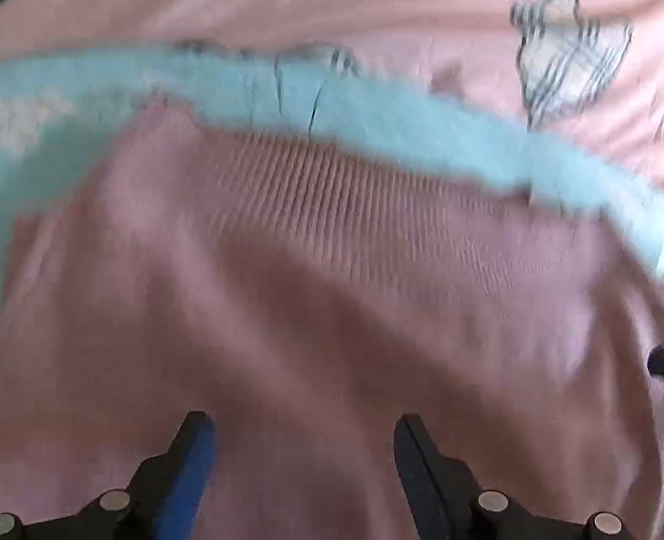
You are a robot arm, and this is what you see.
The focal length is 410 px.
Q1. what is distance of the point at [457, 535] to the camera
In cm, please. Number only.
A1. 6

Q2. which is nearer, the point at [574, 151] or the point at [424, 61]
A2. point at [424, 61]

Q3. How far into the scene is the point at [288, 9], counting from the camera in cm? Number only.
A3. 31

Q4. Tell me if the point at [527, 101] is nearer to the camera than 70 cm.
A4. Yep.

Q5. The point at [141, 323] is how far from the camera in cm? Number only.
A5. 14

